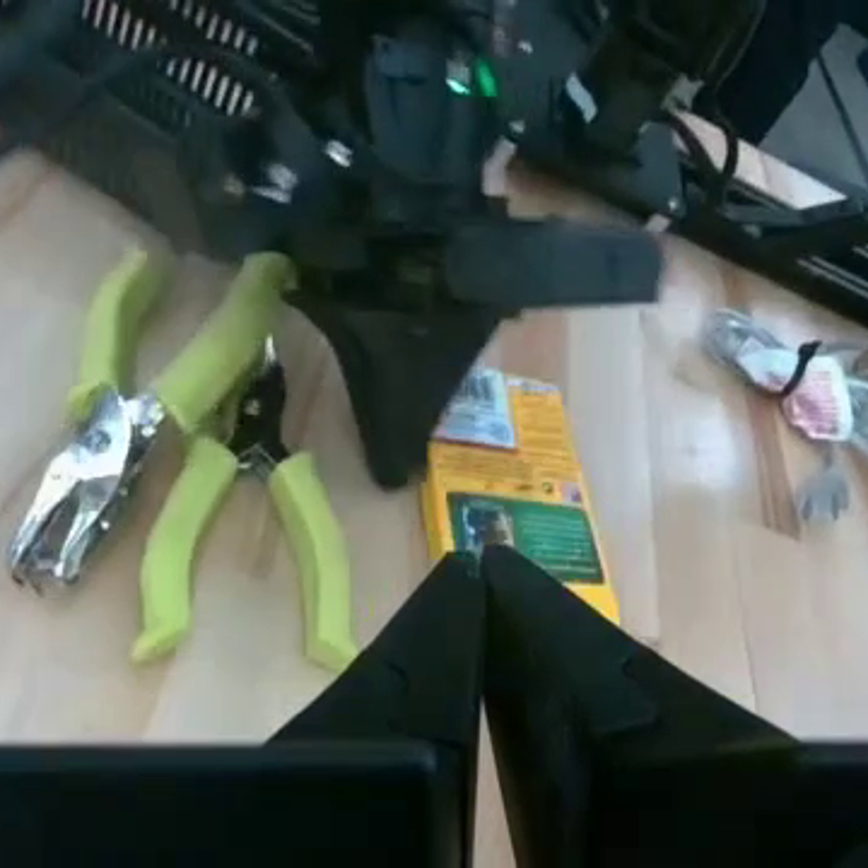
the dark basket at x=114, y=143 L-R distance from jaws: Left by 0.124 m
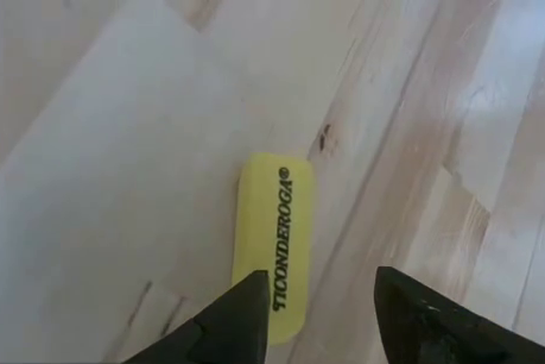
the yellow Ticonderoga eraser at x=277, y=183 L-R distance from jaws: Left by 0.014 m
